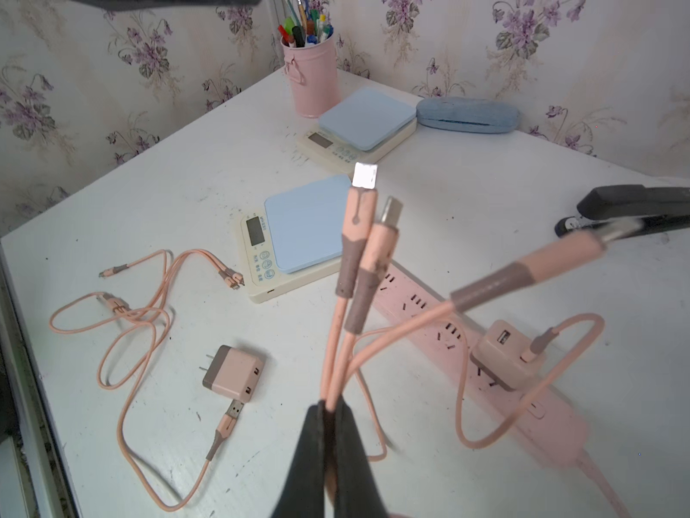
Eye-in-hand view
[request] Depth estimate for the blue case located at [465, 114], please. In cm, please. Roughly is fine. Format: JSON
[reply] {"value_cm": 47}
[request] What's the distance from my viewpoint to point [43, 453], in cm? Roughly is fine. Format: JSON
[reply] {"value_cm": 28}
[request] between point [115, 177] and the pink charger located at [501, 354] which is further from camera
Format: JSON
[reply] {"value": "point [115, 177]"}
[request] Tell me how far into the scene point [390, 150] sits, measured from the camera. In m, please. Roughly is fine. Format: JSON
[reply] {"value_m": 0.48}
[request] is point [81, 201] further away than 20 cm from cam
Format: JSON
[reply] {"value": true}
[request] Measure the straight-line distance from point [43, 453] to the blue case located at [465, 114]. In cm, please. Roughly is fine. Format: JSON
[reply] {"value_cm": 67}
